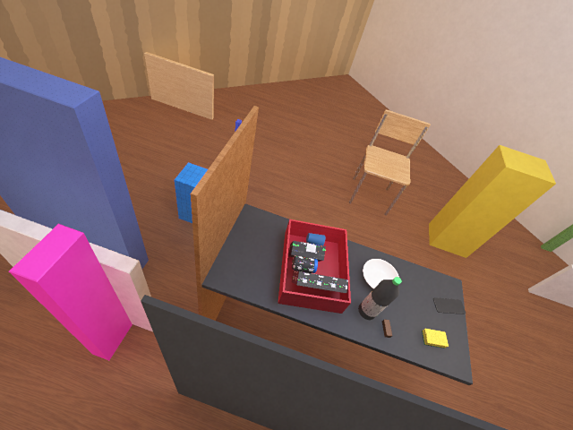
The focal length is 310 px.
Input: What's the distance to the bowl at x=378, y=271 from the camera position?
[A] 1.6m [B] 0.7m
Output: [A]
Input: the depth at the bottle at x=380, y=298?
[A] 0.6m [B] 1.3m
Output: [B]
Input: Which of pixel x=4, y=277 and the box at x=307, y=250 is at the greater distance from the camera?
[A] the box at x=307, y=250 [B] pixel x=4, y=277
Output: [B]
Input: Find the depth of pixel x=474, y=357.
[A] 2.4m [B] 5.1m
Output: [A]
